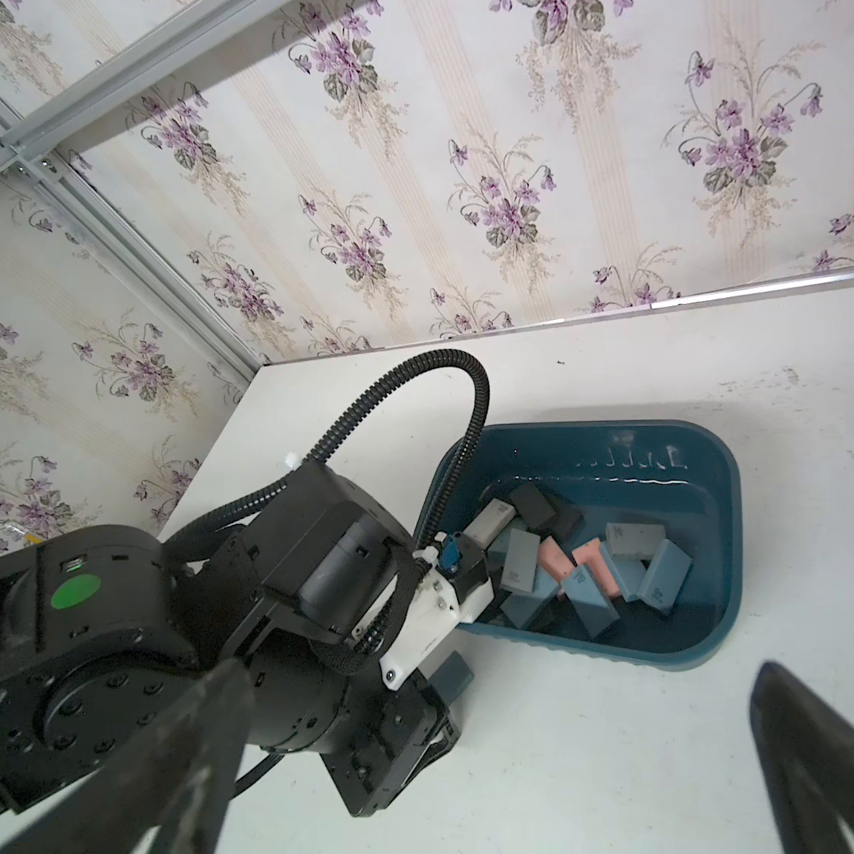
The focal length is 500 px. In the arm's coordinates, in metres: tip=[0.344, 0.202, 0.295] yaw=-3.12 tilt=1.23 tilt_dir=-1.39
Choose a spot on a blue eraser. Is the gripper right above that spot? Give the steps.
Blue eraser: pixel (662, 583)
Where the gripper would land: (690, 830)
Offset right in the image ~ 0.015 m, ignoring height (the point only appears left of the landing spot because of the viewpoint)
Offset up in the image ~ 0.129 m
Image right, in the arm's axes = (cos(yaw), sin(yaw)) = (cos(-3.12), sin(-3.12)) = (-1.000, -0.022)
Image up, in the arm's axes = (-sin(yaw), cos(yaw)) = (0.022, -1.000)
Move = offset right * image right + offset up * image up = 0.015 * (-1.000, -0.022) + 0.129 * (0.022, -1.000) = (-0.012, -0.129) m
New position = tip + move = (0.344, 0.202) + (-0.012, -0.129) = (0.332, 0.073) m
Distance to move = sqrt((-0.012)**2 + (-0.129)**2) = 0.130 m
Lined up (within 0.02 m)? 0.130 >= 0.02, so no
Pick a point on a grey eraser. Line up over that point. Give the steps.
Grey eraser: pixel (518, 573)
Where the gripper would land: (690, 830)
Offset right in the image ~ -0.088 m
Offset up in the image ~ 0.146 m
Image right, in the arm's axes = (cos(yaw), sin(yaw)) = (cos(-3.12), sin(-3.12)) = (-1.000, -0.022)
Image up, in the arm's axes = (-sin(yaw), cos(yaw)) = (0.022, -1.000)
Move = offset right * image right + offset up * image up = -0.088 * (-1.000, -0.022) + 0.146 * (0.022, -1.000) = (0.091, -0.144) m
New position = tip + move = (0.344, 0.202) + (0.091, -0.144) = (0.435, 0.058) m
Distance to move = sqrt(0.091**2 + (-0.144)**2) = 0.170 m
Lined up to begin with (within 0.02 m)? 0.170 >= 0.02, so no
